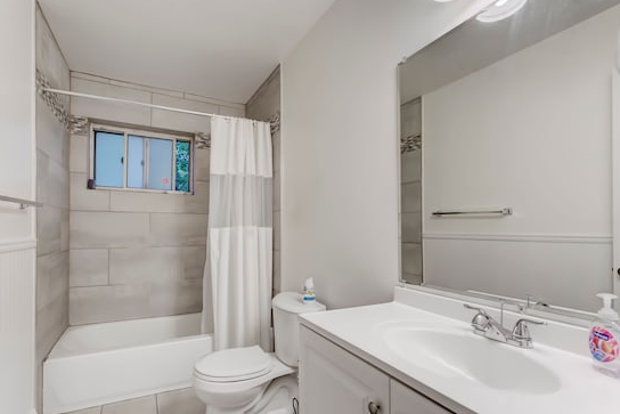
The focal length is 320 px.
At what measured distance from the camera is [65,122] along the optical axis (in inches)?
93.5

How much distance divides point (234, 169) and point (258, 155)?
219 millimetres

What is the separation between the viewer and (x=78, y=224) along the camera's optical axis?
251cm

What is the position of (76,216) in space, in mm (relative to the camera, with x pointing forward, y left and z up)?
(2510, 1871, -77)

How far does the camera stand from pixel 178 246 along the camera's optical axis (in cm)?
290

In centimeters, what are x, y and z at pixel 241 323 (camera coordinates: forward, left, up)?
(220, 48, -81)

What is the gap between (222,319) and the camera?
2168mm

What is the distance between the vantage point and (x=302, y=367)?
1.13m

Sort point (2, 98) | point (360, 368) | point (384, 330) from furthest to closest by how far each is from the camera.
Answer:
point (2, 98)
point (384, 330)
point (360, 368)

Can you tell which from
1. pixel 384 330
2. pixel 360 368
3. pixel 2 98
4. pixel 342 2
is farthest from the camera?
pixel 342 2

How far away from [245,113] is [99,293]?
2088 millimetres

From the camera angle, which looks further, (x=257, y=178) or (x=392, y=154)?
(x=257, y=178)

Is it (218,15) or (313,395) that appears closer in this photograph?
(313,395)

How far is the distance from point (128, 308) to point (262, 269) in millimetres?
1303

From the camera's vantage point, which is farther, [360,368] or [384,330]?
[384,330]

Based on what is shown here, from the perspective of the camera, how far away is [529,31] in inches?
39.5

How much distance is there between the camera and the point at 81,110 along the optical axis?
2.55 meters

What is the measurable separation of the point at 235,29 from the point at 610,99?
1.94 meters

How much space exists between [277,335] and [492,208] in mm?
1321

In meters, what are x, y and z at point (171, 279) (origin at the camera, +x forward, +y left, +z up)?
(2.84, 1.25, -0.66)

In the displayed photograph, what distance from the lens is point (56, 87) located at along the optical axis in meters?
2.14

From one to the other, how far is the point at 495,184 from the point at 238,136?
5.69ft

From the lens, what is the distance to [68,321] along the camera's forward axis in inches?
95.7
